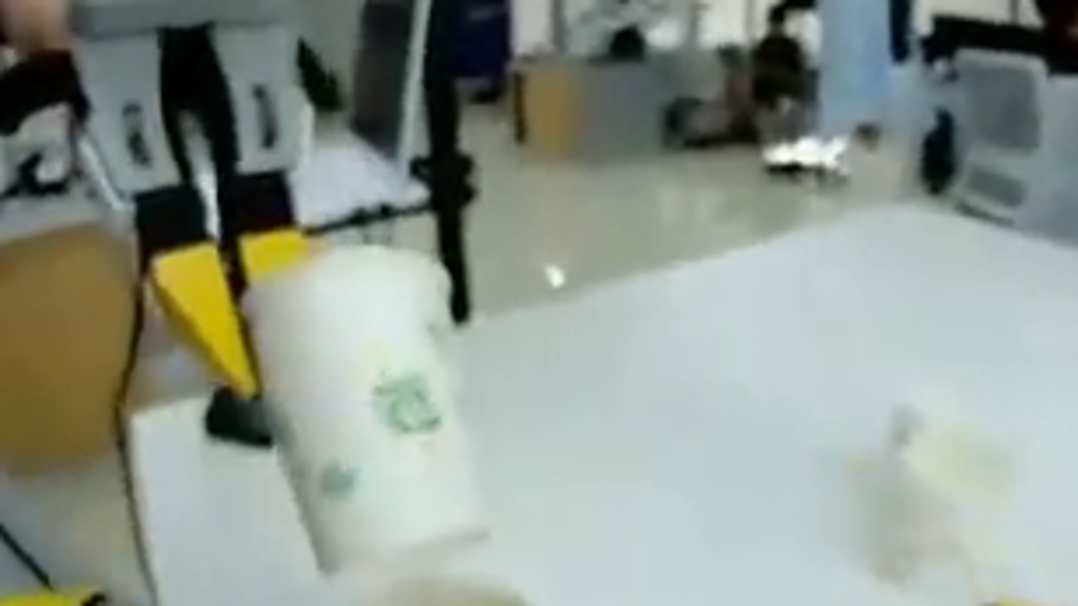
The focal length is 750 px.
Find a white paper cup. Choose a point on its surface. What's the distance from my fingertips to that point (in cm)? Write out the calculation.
Where the fingertips would meet: pixel (596, 589), depth ≈ 12.8 cm
White paper cup: pixel (351, 327), depth ≈ 20.1 cm
Forward = object depth - fingertip depth = 20.1 - 12.8 = 7.3 cm
Right of the fingertips ≈ -6.2 cm
Down from the fingertips ≈ -4.4 cm
Distance = √(forward² + right² + down²) = √(7.3² + (-6.2)² + (-4.4)²) = 10.5 cm
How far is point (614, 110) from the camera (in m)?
5.062
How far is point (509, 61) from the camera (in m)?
5.478
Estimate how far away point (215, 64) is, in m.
0.234
